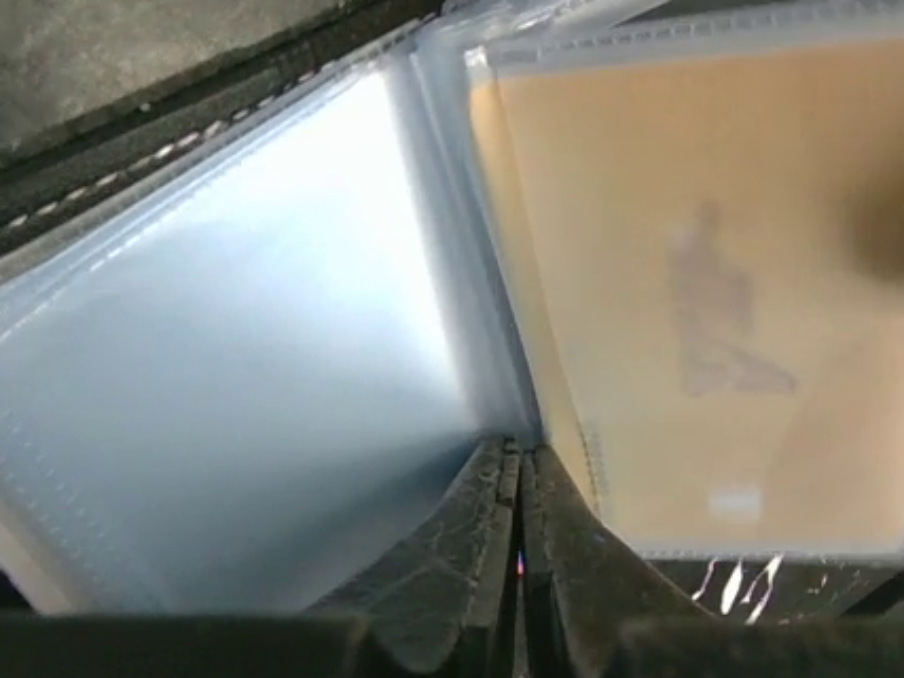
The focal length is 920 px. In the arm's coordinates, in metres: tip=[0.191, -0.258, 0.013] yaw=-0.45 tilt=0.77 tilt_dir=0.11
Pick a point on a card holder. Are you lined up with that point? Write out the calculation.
Card holder: pixel (187, 405)
Spot straight below the gripper: (501, 448)
Offset right in the picture ≈ -0.051 m
Offset up in the picture ≈ 0.033 m
Picture right, in the arm's axes = (cos(yaw), sin(yaw)) = (cos(-0.45), sin(-0.45)) = (0.900, -0.435)
Picture up, in the arm's axes = (-sin(yaw), cos(yaw)) = (0.435, 0.900)
Move = offset right * picture right + offset up * picture up = -0.051 * (0.900, -0.435) + 0.033 * (0.435, 0.900) = (-0.032, 0.052) m
Target = tip + move = (0.191, -0.258) + (-0.032, 0.052) = (0.159, -0.206) m
Distance to move = sqrt((-0.032)^2 + 0.052^2) = 0.061 m
Lined up (within 0.02 m)? 0.061 >= 0.02, so no
